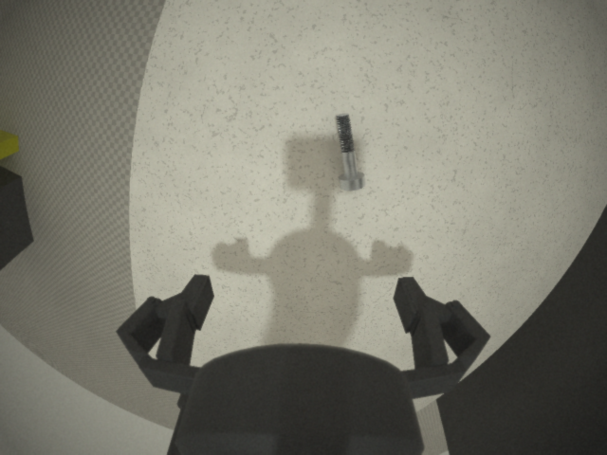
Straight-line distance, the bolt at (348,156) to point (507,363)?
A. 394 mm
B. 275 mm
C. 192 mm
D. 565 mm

D

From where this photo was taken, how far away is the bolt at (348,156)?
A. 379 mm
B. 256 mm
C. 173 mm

C

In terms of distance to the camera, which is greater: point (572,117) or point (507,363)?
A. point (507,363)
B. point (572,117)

A

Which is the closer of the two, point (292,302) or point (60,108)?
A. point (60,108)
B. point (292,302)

B

